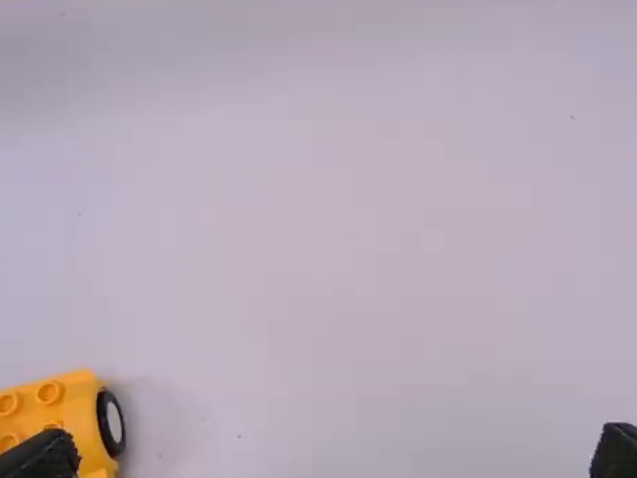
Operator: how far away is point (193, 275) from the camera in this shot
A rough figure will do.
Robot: Looks like 266 millimeters.
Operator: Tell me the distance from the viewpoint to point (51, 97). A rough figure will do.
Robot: Its depth is about 322 millimeters.
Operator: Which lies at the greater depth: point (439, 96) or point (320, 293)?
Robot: Point (439, 96) is further.
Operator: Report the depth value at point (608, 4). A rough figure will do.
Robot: Point (608, 4) sits about 364 millimeters away.
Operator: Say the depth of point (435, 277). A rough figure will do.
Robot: Around 266 millimeters.
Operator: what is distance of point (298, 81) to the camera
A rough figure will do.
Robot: 328 millimeters.
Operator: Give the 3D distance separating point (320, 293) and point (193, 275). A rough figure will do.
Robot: Around 63 millimeters, point to point.
